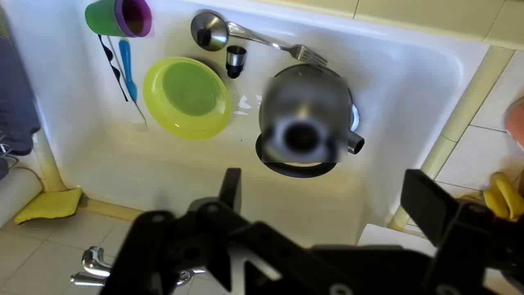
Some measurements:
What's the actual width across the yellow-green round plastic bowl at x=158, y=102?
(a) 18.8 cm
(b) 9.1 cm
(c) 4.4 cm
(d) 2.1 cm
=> (a)
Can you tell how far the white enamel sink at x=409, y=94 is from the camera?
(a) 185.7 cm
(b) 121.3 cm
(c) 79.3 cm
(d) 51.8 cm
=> (d)
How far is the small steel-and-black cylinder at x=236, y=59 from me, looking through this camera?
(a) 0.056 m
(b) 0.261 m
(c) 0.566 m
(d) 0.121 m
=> (c)
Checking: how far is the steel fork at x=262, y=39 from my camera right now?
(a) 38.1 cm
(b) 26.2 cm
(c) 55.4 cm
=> (c)
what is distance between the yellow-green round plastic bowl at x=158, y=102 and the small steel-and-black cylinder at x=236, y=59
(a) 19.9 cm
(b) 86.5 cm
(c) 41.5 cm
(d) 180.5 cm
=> (a)
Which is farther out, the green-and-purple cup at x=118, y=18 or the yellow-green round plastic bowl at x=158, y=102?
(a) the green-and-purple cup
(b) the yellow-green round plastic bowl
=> (b)
